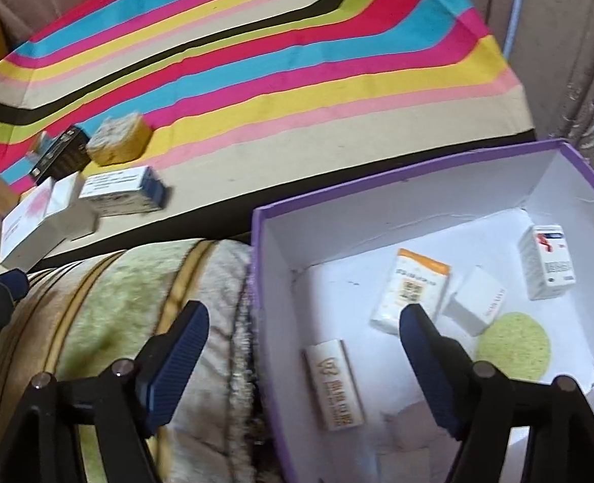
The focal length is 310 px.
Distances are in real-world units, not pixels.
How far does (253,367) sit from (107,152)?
0.255m

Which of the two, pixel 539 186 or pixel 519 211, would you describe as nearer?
pixel 539 186

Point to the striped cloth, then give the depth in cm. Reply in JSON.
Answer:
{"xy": [250, 58], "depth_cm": 35.1}

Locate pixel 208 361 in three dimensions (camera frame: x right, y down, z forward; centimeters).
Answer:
(-4.5, 6.2, 14.7)

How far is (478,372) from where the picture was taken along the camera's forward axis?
0.223ft

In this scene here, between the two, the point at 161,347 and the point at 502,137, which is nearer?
the point at 161,347

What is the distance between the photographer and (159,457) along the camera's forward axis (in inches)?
3.87

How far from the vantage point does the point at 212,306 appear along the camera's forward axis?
17.9 cm

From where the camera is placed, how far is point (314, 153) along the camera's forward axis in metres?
0.244

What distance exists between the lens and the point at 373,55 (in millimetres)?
314

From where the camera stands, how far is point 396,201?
243 mm

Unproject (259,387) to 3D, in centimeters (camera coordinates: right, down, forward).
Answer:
(-2.1, 8.1, 15.8)

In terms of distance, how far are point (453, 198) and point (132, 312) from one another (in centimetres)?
26.7

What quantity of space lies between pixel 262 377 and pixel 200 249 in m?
0.103

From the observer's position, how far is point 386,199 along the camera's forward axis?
238 millimetres

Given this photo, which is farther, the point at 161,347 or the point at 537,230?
the point at 537,230

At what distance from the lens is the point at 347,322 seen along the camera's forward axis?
28.0 cm

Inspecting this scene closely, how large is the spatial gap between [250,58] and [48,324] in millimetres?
368
